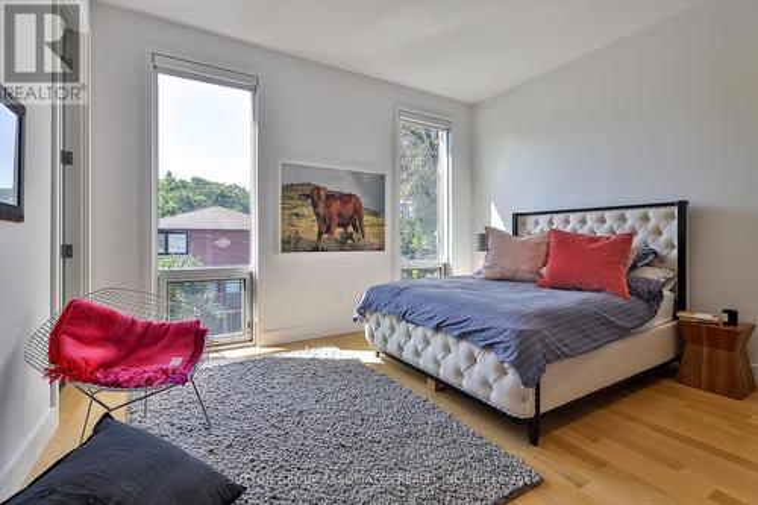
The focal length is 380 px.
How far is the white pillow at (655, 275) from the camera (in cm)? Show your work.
Edges: (633, 269), (674, 285)
Physical size ≈ 33.5 cm
Size in the image = sqrt((674 - 633)^2 + (285 - 269)^2) = 44 px
Distance from the camera = focal length * physical size / size in the image = 380 * 33.5 / 44 = 289.3 cm
